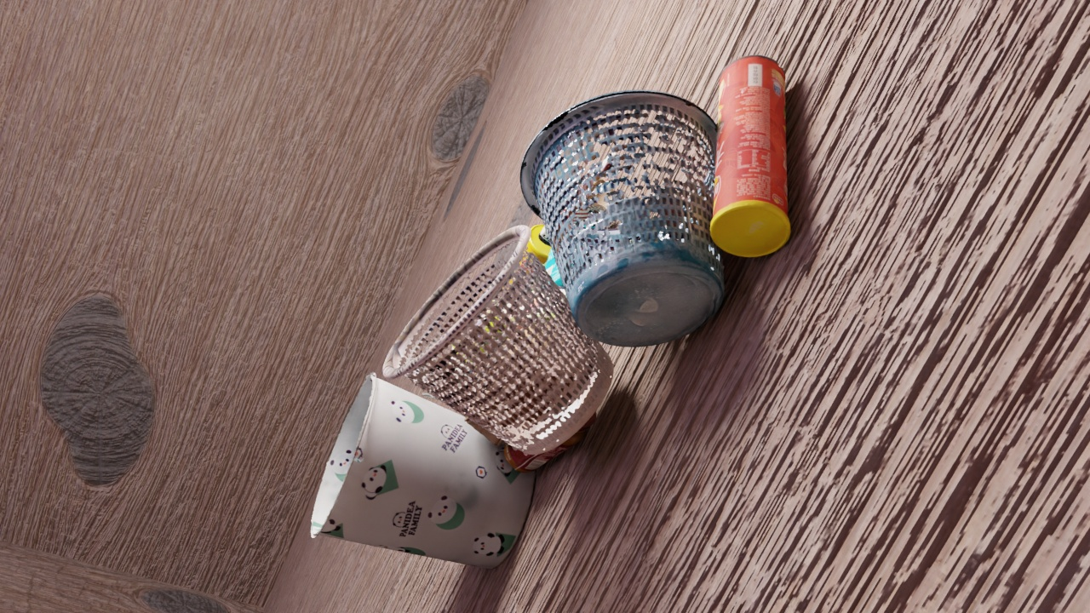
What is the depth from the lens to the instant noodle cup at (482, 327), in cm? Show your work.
Edges: (494, 310), (477, 354)
Real size across the view ≈ 8.4 cm
Size in pixels = √((494 − 477)² + (354 − 310)²) = 47 px
Focal length ≈ 780 px
Depth = focal length × real size / size in pixels = 780 × 8.4 / 47 = 139.4 cm
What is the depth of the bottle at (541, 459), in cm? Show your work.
Edges: (503, 453), (594, 421)
Real size across the view ≈ 12.3 cm
Size in pixels = √((594 − 503)² + (453 − 421)²) = 96 px
Depth = focal length × real size / size in pixels = 780 × 12.3 / 96 = 99.9 cm
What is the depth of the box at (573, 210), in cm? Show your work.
Edges: (535, 194), (615, 194)
Real size across the view ≈ 12.4 cm
Size in pixels = 615 − 535 = 80 px
Depth = focal length × real size / size in pixels = 780 × 12.4 / 80 = 120.9 cm
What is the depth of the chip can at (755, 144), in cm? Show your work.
Edges: (751, 56), (750, 258)
Real size across the view ≈ 19.9 cm
Size in pixels = √((751 − 750)² + (258 − 56)²) = 202 px
Depth = focal length × real size / size in pixels = 780 × 19.9 / 202 = 76.8 cm
